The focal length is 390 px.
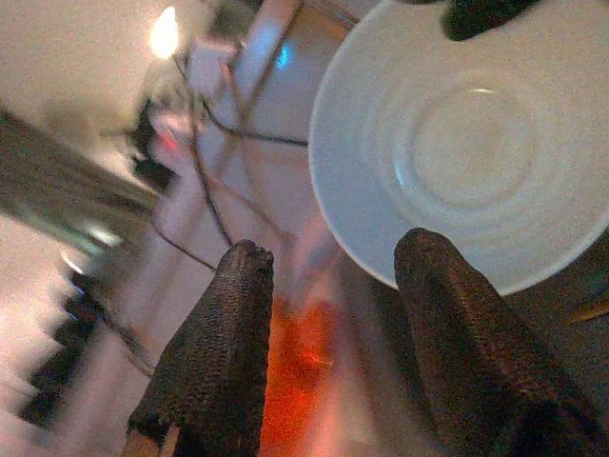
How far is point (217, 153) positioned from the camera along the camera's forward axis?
50.0 cm

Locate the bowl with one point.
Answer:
[475, 144]

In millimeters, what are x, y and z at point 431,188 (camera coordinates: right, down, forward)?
(74, -25, 228)

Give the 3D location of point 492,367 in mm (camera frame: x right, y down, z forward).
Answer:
(29, 22, 60)

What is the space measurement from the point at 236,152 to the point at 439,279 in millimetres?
456

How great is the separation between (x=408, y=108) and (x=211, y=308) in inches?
7.87

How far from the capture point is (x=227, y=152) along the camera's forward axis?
0.502 m

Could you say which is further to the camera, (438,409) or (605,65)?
(605,65)

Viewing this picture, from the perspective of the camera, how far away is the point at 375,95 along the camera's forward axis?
23.3 cm

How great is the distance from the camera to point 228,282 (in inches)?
3.11

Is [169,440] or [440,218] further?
[440,218]

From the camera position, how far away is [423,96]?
22.6 cm

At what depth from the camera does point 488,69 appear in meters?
0.202

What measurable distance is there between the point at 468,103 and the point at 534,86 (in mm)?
34

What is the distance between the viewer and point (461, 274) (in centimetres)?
7.6

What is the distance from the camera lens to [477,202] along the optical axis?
0.209 meters

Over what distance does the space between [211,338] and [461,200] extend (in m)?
0.185

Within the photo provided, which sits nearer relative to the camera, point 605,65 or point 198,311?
point 198,311
